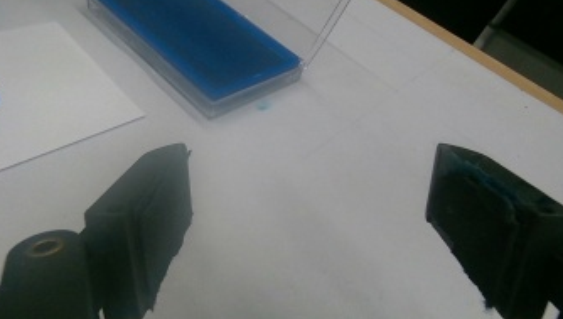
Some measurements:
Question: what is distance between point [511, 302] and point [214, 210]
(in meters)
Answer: 0.131 meters

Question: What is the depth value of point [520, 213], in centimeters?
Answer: 6.7 centimeters

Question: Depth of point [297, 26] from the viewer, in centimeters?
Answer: 27.0 centimeters

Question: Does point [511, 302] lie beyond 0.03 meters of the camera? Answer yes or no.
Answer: Yes

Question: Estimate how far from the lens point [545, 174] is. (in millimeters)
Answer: 278 millimeters

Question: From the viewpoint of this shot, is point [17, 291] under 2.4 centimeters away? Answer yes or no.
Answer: No

